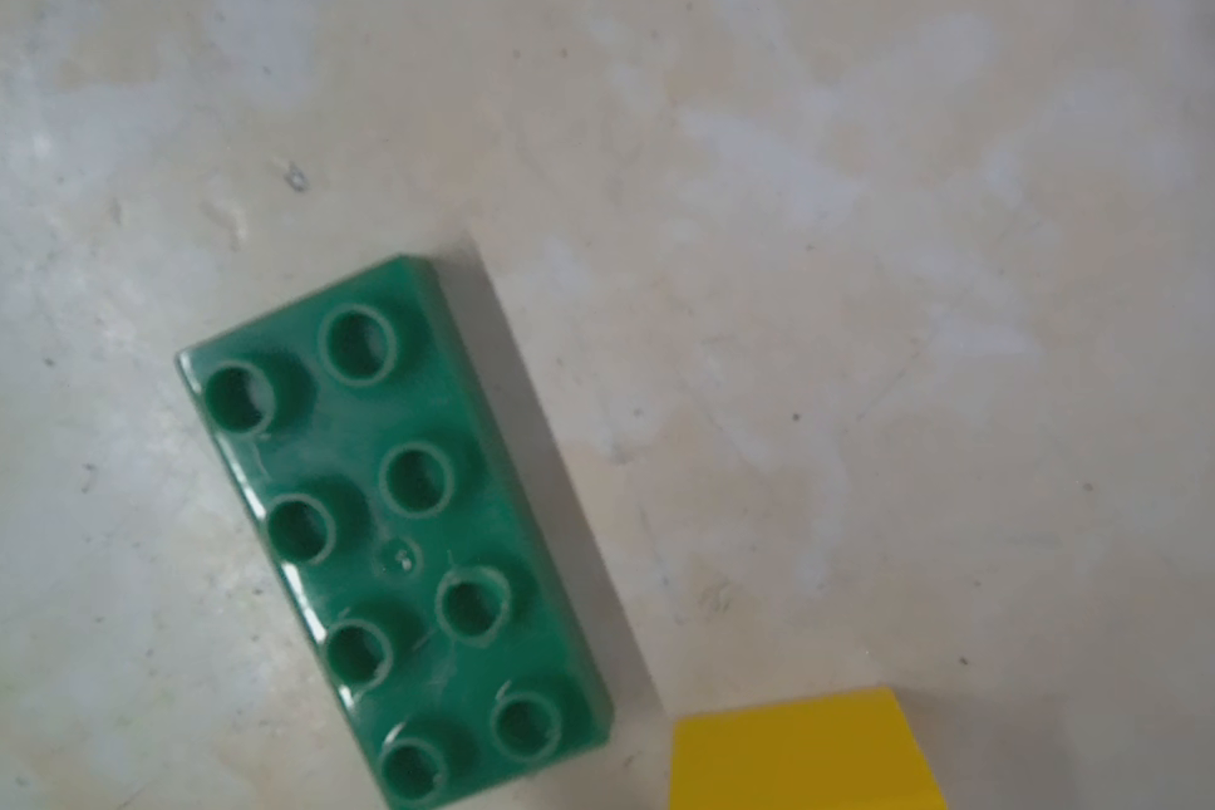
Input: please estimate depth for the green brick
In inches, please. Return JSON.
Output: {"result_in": 4}
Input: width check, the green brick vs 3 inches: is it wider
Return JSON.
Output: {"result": false}
